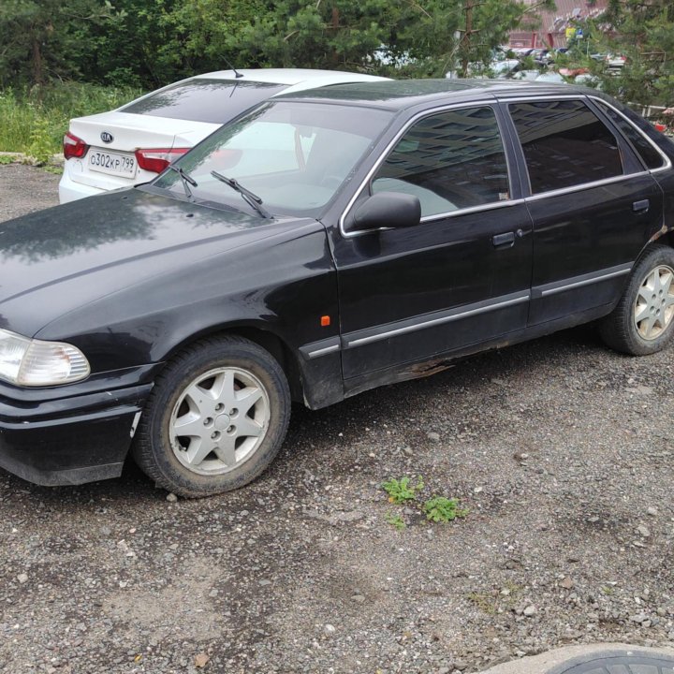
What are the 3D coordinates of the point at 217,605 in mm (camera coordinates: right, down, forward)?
(-415, 931, 3041)

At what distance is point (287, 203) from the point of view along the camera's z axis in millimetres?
4094

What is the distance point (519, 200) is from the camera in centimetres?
455

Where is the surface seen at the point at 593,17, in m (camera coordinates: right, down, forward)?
(3.29, -4.09, 11.21)

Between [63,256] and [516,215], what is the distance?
7.38ft

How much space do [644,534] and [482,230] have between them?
164 centimetres

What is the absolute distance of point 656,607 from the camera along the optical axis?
312 cm

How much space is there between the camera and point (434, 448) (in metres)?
4.23

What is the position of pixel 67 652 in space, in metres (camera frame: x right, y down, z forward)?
(-0.86, 1.00, 2.78)

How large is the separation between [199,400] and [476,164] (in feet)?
6.29

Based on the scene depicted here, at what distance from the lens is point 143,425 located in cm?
344

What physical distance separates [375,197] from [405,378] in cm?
94

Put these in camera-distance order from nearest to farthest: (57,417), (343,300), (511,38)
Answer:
(57,417) < (343,300) < (511,38)

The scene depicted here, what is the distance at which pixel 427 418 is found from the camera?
15.0 ft

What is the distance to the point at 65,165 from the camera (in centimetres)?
686

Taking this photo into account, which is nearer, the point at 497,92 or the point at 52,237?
the point at 52,237

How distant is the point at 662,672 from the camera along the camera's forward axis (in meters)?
2.76

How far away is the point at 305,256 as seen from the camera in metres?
3.79

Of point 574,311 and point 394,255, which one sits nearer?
point 394,255

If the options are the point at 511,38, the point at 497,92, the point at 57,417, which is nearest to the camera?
the point at 57,417

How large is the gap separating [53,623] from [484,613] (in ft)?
4.79

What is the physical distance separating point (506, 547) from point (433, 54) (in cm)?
1033

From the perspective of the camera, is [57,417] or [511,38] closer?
[57,417]
